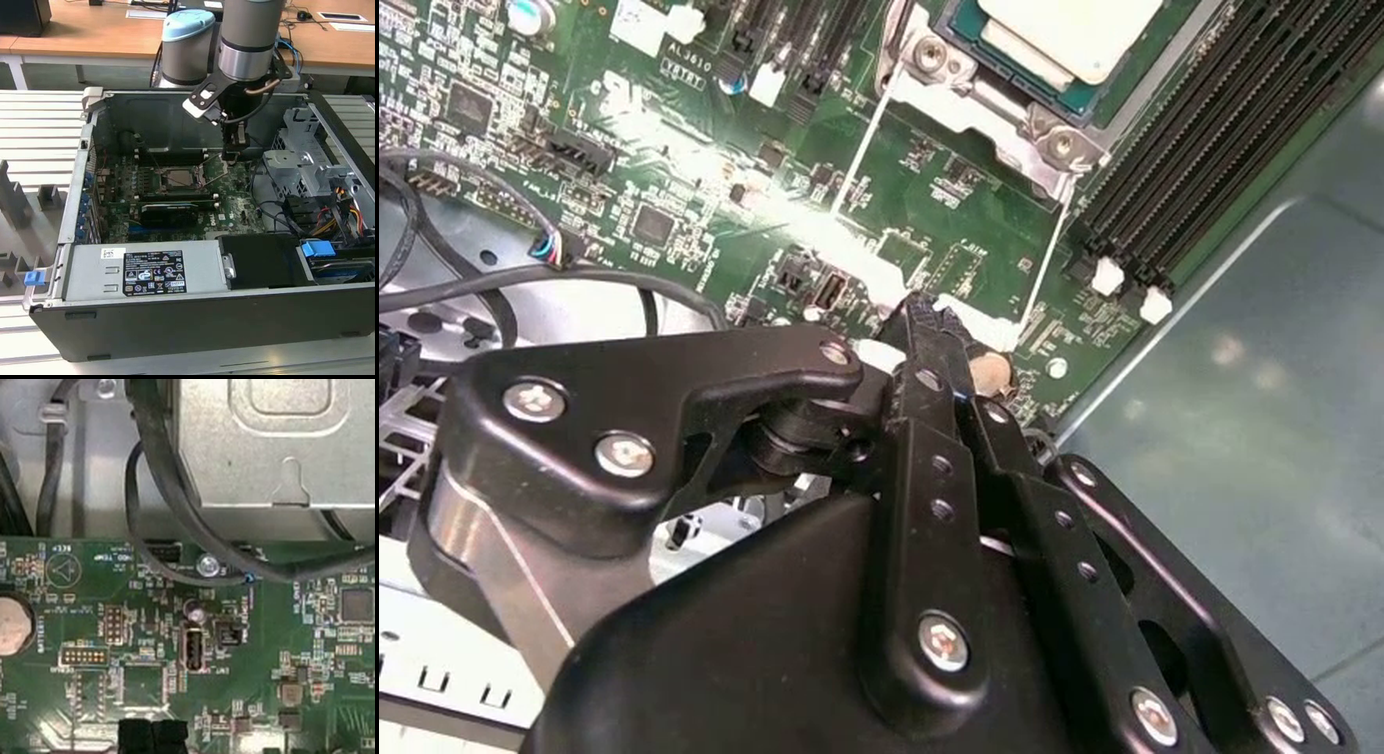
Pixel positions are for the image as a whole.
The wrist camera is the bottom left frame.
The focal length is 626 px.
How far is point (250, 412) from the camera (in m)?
0.136
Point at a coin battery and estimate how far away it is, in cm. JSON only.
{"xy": [3, 626], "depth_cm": 21.3}
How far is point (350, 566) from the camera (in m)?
0.207
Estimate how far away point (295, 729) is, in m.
0.214
